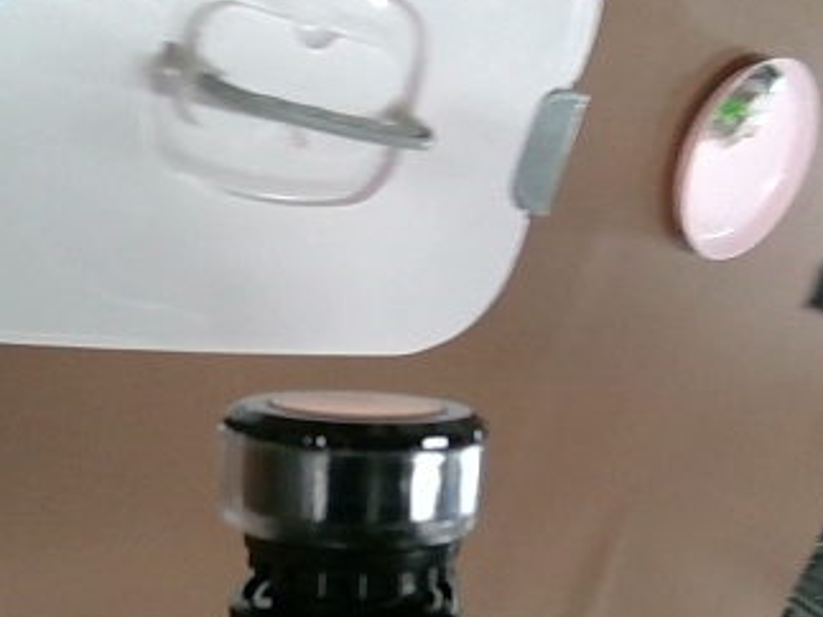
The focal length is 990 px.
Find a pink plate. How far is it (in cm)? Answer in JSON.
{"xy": [750, 144], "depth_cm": 86.6}
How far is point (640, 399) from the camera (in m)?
0.954
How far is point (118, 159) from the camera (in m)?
0.361
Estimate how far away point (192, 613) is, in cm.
69.8
